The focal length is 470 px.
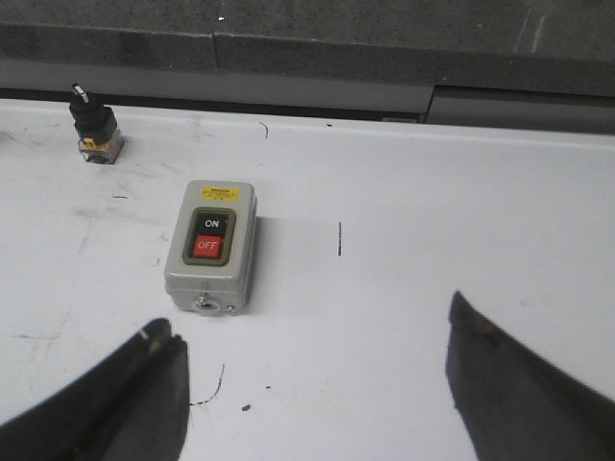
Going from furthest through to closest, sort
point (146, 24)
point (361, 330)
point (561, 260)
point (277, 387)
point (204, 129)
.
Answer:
point (204, 129) → point (146, 24) → point (561, 260) → point (361, 330) → point (277, 387)

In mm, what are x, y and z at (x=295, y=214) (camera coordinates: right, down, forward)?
(-8, -4, 436)

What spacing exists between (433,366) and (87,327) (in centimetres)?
25.8

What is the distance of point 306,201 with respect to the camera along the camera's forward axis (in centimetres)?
44.6

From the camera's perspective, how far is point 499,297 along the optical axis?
0.39 metres

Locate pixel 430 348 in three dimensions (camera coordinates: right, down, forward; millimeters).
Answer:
(94, 97, 357)

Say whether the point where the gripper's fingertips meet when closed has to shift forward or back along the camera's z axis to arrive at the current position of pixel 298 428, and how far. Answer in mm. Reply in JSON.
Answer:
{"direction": "forward", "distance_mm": 201}

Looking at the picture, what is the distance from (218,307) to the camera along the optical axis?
35.7 centimetres

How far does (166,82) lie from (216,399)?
33.5 cm

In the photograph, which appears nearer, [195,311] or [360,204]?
[195,311]

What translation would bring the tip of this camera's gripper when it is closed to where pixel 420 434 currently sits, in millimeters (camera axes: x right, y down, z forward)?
(74, 112, 201)

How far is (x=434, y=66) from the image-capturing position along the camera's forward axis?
1.502 feet

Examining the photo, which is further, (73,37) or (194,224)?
(73,37)

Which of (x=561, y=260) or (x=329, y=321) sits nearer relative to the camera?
(x=329, y=321)

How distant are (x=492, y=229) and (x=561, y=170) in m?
0.12

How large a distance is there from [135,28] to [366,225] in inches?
11.19

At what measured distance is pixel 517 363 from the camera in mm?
85

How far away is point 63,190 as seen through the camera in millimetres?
442

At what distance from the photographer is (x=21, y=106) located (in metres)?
0.52

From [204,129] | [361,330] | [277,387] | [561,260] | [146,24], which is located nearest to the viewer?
[277,387]

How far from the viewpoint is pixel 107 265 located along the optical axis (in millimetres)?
393

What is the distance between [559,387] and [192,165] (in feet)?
1.41

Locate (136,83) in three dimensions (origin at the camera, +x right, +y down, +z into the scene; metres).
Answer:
(-0.179, -0.146, 0.510)

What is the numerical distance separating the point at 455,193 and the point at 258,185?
191 millimetres

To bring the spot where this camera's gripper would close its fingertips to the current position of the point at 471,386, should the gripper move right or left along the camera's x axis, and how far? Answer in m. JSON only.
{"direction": "right", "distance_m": 0.032}

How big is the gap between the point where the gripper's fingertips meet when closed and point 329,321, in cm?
25.7

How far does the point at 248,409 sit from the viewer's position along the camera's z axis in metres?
0.32
